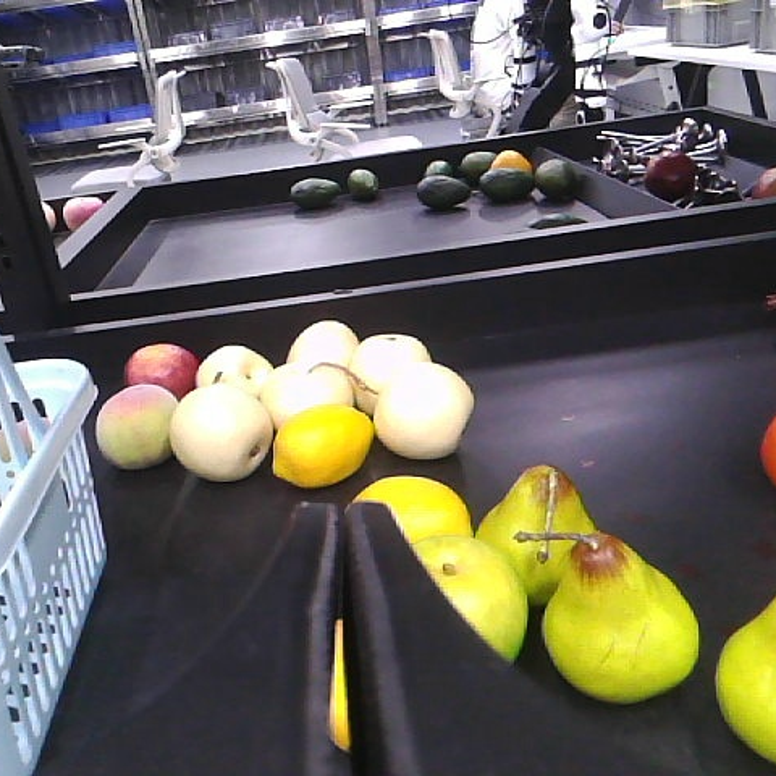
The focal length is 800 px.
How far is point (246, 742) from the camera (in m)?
0.061
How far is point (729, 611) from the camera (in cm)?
46.8
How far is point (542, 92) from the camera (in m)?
2.471
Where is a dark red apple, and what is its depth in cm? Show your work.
Position in the image: (671, 170)
Edges: (647, 169), (694, 181)
Apparent size = √((694 − 647)² + (181 − 169)²) = 49 px
Real size ≈ 7.0 cm
Depth = focal length × real size ÷ apparent size = 800 × 7.0 ÷ 49 = 114.3 cm
